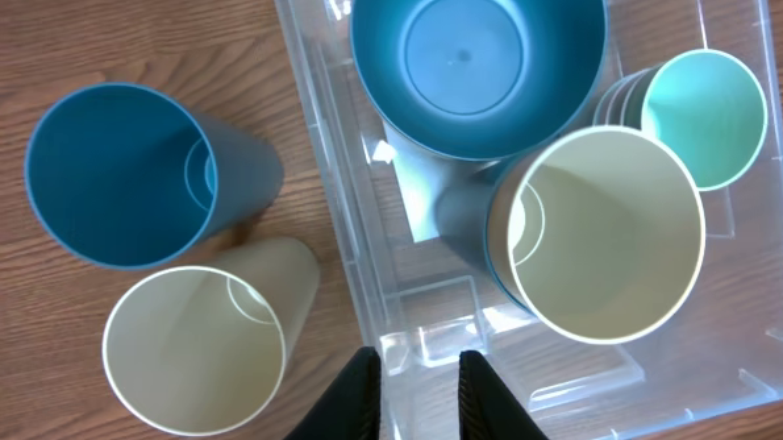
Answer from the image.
Which of the big blue cup at pixel column 148, row 175 or the mint cup at pixel column 703, row 112 does not have the other one to its left, from the camera's view? the big blue cup
From the camera's view, to sweep the big blue cup at pixel column 148, row 175 away from the gripper, do you sweep to the right? no
Of the left or right border of the picture, which does the container at pixel column 724, row 362 sit nearer to? right
